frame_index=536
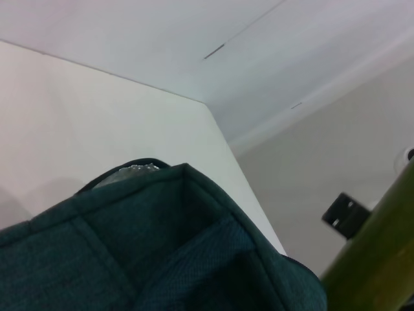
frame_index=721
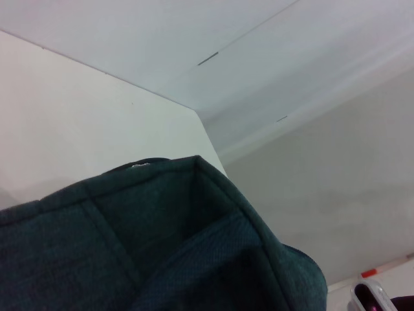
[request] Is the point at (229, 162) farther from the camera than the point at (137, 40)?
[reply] yes
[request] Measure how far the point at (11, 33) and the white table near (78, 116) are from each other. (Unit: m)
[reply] 0.12
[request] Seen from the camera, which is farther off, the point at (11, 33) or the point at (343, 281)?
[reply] point at (343, 281)
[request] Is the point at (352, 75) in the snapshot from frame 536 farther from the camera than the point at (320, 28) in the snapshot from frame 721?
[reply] yes
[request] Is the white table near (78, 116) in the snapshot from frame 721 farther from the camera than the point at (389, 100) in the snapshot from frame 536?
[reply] no
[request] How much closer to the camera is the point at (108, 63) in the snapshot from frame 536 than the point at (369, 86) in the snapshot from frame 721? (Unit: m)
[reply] 0.87
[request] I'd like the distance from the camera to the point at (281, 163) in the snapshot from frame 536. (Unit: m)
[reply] 1.62
